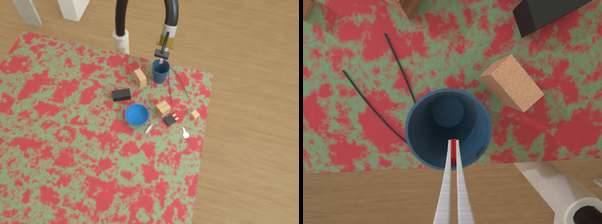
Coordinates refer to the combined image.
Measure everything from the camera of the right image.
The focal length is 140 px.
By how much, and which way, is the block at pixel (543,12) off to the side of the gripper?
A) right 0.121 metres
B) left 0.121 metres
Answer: A
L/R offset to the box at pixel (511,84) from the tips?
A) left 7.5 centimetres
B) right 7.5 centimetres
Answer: B
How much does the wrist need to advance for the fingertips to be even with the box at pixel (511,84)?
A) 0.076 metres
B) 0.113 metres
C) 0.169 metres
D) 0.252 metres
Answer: A
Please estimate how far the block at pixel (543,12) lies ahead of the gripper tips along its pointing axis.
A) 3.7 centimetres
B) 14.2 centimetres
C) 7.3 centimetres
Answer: B
